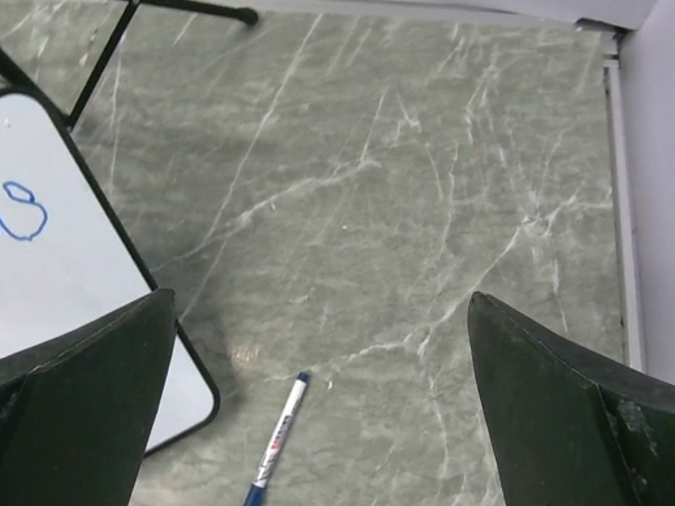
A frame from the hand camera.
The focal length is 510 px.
**Question:** Depth of the surface at column 225, row 47 from the viewer? A rough figure will do. Tell me briefly.
**Answer:** Roughly 59 centimetres from the viewpoint.

**Question:** How much distance lies between the surface at column 384, row 285 and the surface at column 225, row 44, point to point? A rough figure will do. Tell me briefly.
**Answer:** It comes to 34 centimetres.

**Question:** What is the Euclidean distance between the surface at column 0, row 463 and the surface at column 225, row 47? A rough figure will do. Tell me briefly.
**Answer:** About 59 centimetres apart.

**Question:** closer to camera: the surface at column 184, row 276 or the surface at column 182, row 424? Tell me briefly.
**Answer:** That's the surface at column 182, row 424.

